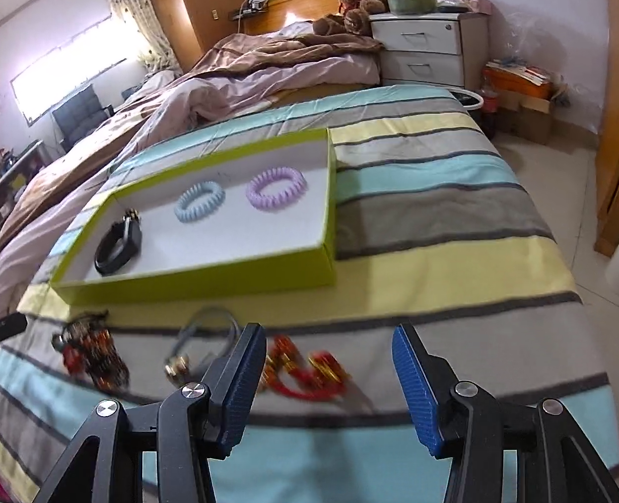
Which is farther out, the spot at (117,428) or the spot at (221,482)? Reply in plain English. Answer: The spot at (221,482) is farther.
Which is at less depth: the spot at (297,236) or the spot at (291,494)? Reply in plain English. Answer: The spot at (291,494) is closer.
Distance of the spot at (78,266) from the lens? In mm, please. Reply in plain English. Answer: It's 260 mm away.
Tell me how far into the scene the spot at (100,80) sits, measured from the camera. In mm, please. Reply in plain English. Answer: The camera is 2009 mm from the spot at (100,80).
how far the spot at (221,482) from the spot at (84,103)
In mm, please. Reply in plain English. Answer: It comes to 2959 mm.
